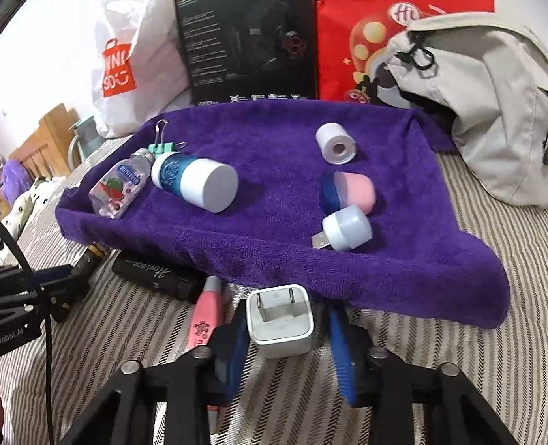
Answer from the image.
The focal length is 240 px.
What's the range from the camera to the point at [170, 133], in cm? Looks like 28.9 centimetres.
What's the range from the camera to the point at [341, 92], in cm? Looks like 27.0 centimetres.
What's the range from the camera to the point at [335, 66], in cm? Looks like 25.0 centimetres.
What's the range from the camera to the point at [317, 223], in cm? Looks like 15.7 centimetres.
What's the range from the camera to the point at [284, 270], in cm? Looks like 10.7 centimetres.
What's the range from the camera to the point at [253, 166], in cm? Looks like 21.4 centimetres.
